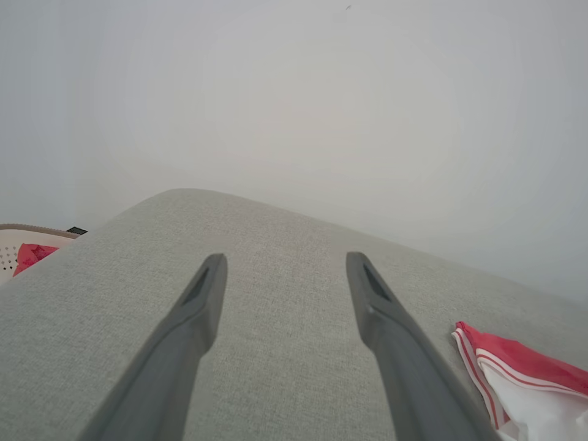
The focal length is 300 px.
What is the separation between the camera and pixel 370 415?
0.758ft

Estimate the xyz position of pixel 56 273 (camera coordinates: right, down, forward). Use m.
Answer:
(-0.233, 0.052, 0.288)

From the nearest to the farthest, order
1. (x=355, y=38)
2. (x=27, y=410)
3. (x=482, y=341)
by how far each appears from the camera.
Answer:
(x=27, y=410) → (x=482, y=341) → (x=355, y=38)

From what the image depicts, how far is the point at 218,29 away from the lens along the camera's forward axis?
55.7cm

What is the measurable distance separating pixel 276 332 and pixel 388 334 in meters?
0.22

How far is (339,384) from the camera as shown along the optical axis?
0.25 metres

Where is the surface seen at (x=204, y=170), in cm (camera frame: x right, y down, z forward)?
(-21.4, -11.9, 71.3)

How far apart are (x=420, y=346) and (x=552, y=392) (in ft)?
0.85

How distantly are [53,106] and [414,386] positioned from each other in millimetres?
906

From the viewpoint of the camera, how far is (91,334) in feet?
0.78

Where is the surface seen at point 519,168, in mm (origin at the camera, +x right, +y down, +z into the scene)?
(446, -102, 591)

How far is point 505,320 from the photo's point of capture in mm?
360

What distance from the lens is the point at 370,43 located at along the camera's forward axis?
526 mm

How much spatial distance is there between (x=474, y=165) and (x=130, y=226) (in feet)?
2.05

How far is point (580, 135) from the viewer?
0.54 metres

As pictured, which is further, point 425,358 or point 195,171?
point 195,171

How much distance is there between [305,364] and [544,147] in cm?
61.8

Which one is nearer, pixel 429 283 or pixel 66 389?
pixel 66 389

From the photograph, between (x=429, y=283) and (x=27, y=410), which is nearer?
(x=27, y=410)

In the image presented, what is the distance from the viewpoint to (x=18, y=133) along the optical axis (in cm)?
62.8

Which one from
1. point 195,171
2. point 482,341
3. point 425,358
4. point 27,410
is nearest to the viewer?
point 425,358

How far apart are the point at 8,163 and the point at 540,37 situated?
105.8cm

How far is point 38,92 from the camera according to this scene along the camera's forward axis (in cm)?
63.3
